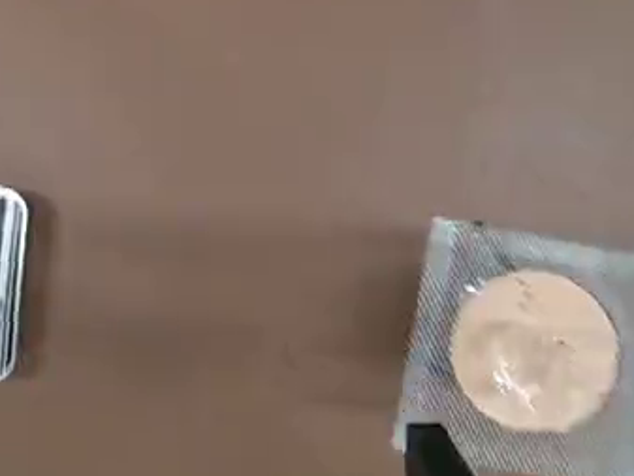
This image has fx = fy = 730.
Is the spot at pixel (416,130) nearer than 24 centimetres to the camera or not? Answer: Nope.
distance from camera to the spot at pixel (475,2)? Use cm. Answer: Approx. 51.4 centimetres.
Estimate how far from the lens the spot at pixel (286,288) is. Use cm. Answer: Approx. 53.6 centimetres.
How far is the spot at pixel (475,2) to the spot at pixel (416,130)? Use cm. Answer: Approx. 9.9 centimetres.
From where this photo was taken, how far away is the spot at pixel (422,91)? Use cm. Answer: Approx. 52.0 centimetres.
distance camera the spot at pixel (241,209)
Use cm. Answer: Approx. 53.5 centimetres.
